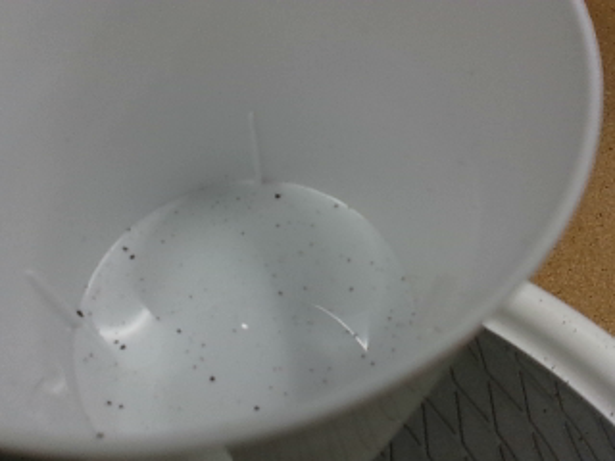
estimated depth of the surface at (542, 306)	16.5 centimetres.
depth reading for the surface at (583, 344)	16.1 centimetres.
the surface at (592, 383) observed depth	16.0 centimetres.
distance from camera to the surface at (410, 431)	15.5 centimetres.
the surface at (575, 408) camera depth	16.1 centimetres.
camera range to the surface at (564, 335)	16.3 centimetres.
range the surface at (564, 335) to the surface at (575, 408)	2.0 centimetres.
